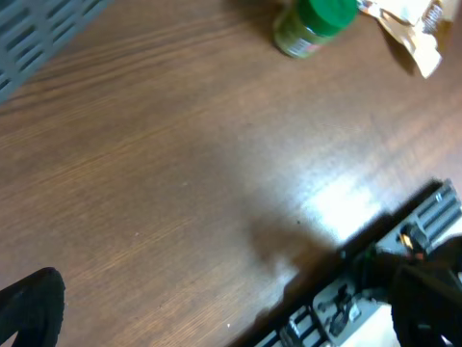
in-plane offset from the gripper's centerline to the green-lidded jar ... 3.1 inches right; 2.7 inches up
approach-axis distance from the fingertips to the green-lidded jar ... 12.2 inches
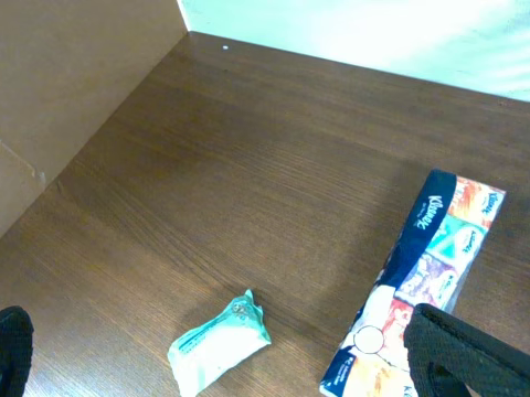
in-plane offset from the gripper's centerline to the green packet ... 0.7 inches left; 9.0 inches down
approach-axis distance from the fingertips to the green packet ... 7.7 inches
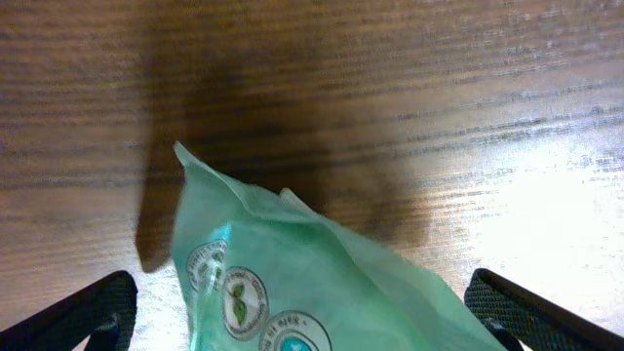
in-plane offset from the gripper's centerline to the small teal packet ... 0.1 inches left; 0.8 inches up
